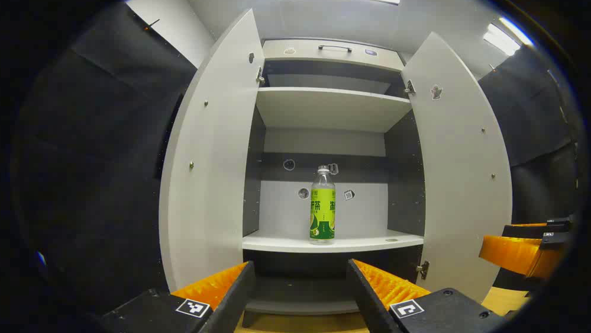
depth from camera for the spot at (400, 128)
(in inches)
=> 22.2 in.
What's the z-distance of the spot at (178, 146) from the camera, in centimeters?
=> 17.9 cm.
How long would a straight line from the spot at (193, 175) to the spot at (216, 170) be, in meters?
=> 0.064 m.
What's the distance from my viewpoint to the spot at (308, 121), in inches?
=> 25.7 in.
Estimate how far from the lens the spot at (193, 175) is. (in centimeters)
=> 20.8 cm.
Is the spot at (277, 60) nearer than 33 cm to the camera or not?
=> No.
